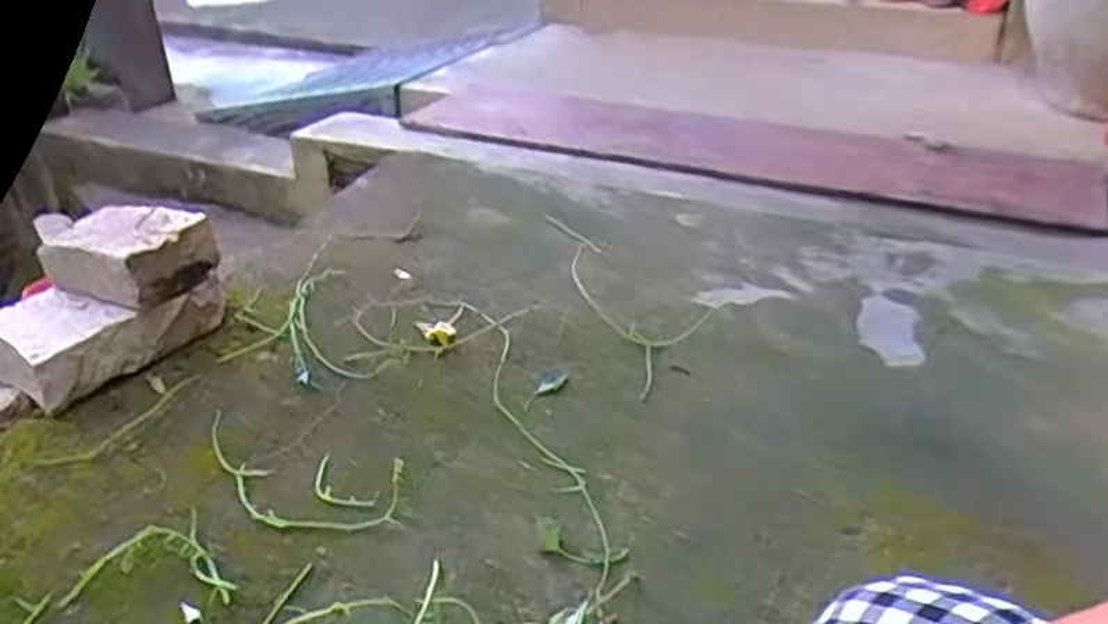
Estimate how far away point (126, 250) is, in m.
1.570
